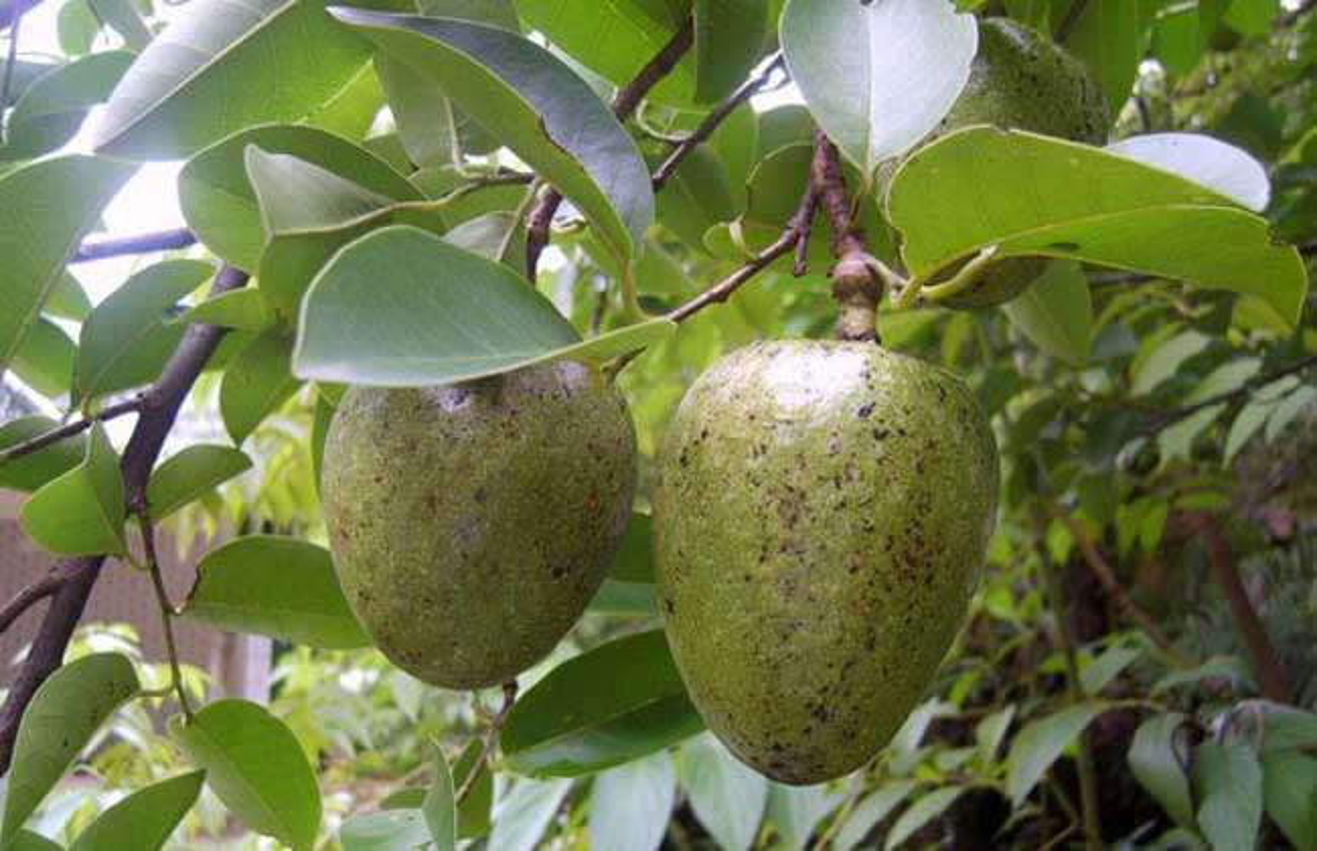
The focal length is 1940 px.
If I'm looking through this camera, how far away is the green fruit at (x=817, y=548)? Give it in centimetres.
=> 43.1
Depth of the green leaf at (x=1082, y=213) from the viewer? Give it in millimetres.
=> 423
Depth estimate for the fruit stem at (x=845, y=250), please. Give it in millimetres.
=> 495
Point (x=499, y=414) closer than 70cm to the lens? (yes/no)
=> Yes.
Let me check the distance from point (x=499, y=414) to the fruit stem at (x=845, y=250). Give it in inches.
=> 4.0
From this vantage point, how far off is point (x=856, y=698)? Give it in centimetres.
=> 44.1
